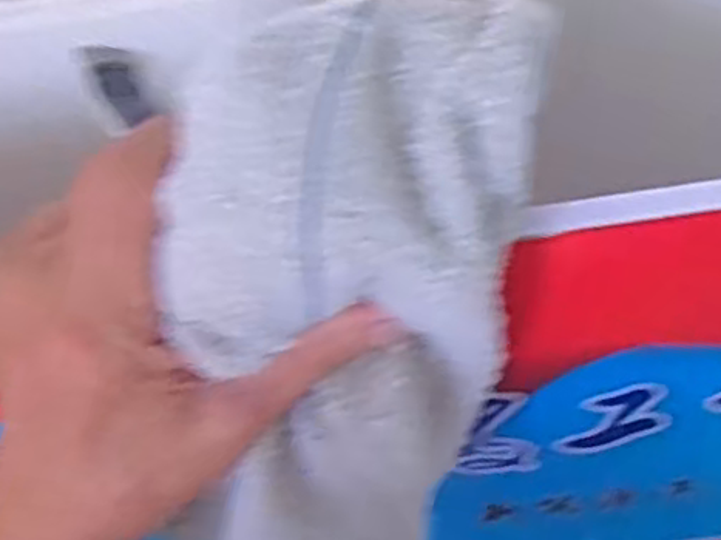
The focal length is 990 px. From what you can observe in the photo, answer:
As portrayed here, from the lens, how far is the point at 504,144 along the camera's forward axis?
24.4cm

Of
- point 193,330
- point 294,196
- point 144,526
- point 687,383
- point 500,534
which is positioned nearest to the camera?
point 294,196

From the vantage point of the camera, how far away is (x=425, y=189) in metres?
0.24

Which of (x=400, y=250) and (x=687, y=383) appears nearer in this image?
(x=400, y=250)

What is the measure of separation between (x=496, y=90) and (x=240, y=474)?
5.65 inches

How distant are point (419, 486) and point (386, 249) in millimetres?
106

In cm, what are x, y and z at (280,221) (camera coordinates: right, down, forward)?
(-1.8, -1.1, 23.1)

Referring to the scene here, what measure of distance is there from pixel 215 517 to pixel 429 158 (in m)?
0.14

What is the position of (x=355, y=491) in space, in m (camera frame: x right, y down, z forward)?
(-0.001, 0.069, 0.317)

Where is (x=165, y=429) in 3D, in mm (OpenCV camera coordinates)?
(-51, 42, 275)

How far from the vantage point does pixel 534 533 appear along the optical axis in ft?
1.37

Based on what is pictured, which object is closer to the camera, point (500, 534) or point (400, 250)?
point (400, 250)

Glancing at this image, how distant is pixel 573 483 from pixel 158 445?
180 mm

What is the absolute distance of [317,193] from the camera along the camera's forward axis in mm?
232

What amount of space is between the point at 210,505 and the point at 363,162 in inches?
5.15

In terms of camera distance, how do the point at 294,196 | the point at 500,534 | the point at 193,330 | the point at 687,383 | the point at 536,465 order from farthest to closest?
the point at 500,534 > the point at 536,465 > the point at 687,383 > the point at 193,330 > the point at 294,196

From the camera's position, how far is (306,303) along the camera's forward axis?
0.24 m

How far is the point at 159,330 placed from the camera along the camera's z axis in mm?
260

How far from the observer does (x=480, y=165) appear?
0.798 ft

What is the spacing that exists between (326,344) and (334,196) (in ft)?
0.20

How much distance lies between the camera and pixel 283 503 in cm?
31.6

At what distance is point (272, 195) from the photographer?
0.760 feet

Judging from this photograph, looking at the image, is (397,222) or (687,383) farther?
(687,383)
